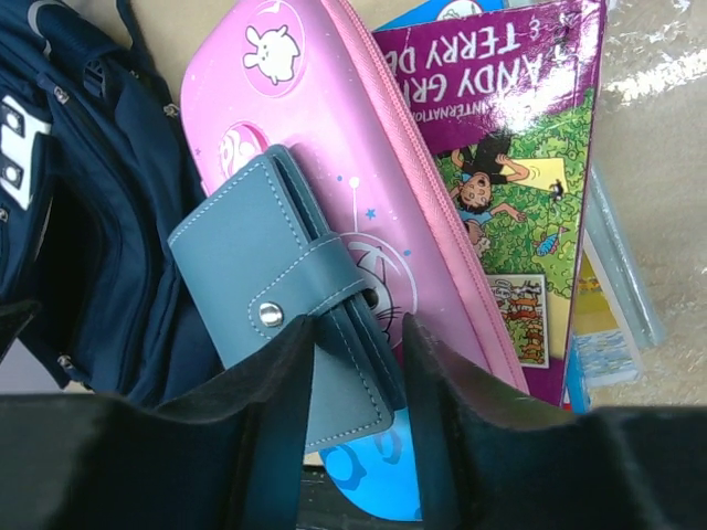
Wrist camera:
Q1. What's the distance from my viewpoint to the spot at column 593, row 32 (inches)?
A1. It's 5.9 in away.

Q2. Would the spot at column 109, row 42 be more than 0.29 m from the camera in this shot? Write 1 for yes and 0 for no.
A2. 1

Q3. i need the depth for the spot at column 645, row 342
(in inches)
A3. Around 10.2 in.

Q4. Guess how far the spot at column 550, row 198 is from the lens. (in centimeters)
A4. It's 16.4 cm away.

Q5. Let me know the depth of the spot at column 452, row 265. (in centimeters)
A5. Somewhere near 14.9 cm.

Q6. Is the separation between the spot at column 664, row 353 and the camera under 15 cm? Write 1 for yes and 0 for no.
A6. 0

